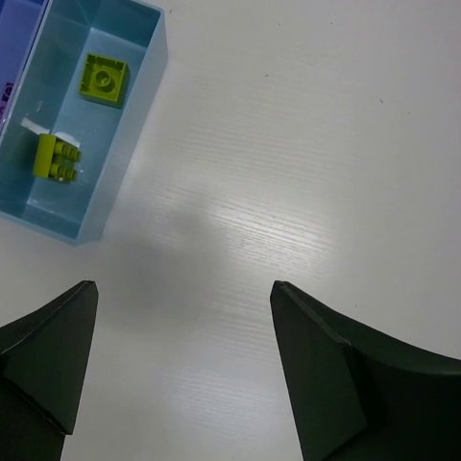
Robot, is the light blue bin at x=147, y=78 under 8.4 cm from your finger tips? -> no
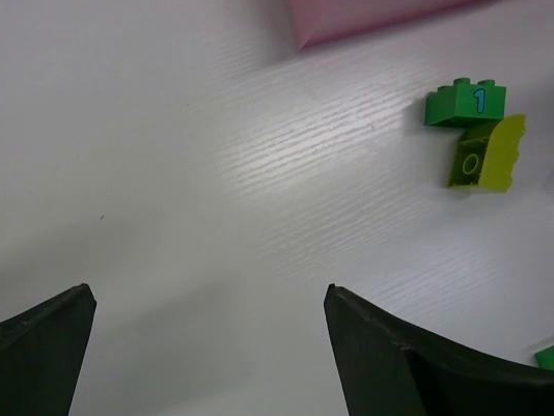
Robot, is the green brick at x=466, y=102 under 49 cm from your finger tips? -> yes
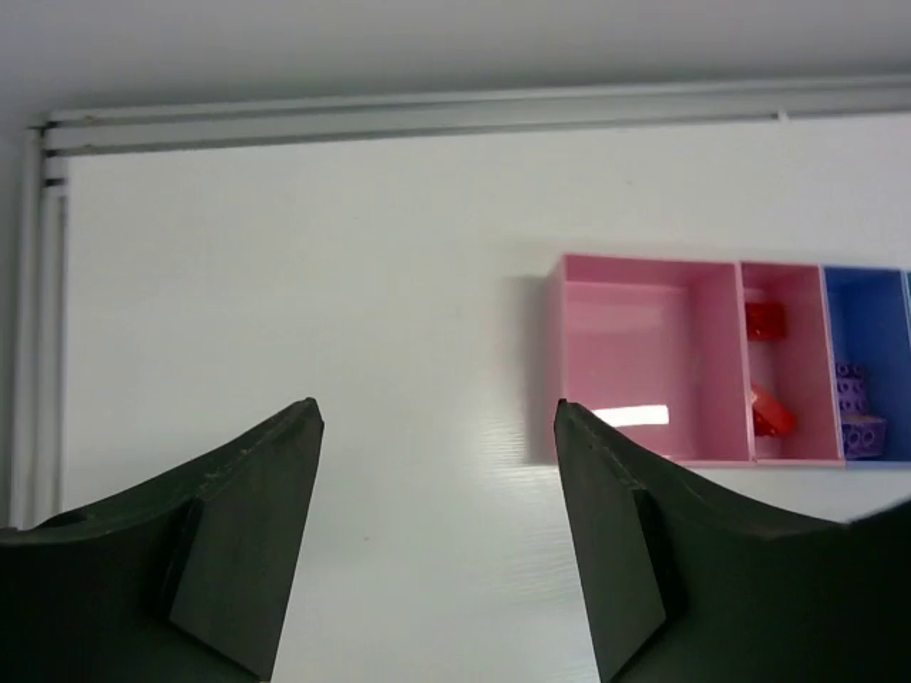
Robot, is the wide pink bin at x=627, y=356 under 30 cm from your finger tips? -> no
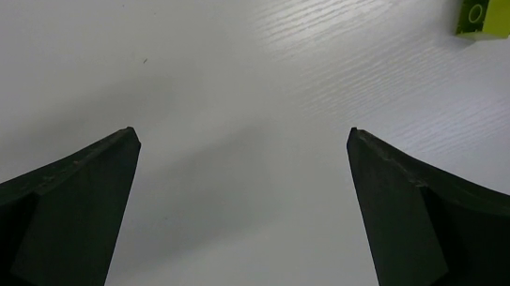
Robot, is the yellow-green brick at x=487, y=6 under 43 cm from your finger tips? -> yes
